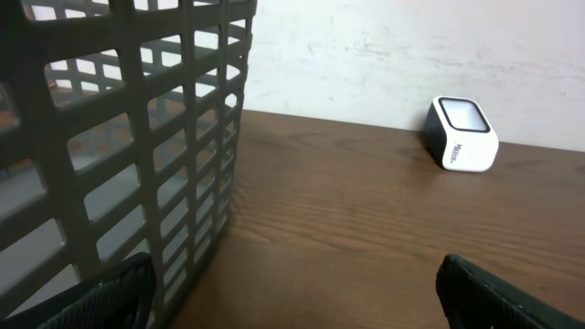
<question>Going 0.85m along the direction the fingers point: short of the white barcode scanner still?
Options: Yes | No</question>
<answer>No</answer>
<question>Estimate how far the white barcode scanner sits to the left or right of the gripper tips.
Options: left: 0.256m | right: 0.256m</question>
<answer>right: 0.256m</answer>
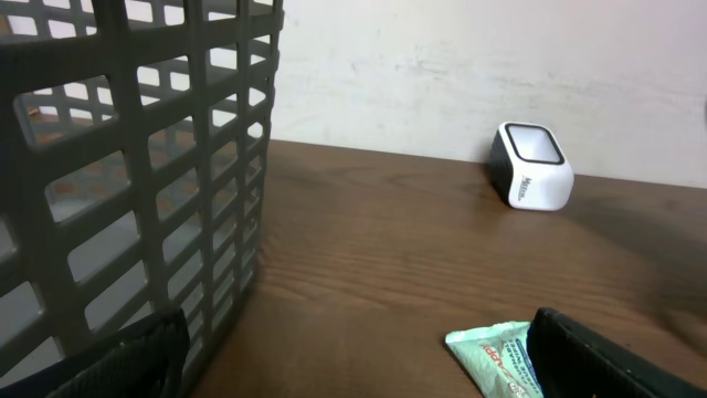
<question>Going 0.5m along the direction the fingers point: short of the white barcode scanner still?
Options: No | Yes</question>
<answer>No</answer>
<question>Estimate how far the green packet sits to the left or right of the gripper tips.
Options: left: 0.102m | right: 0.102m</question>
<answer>right: 0.102m</answer>
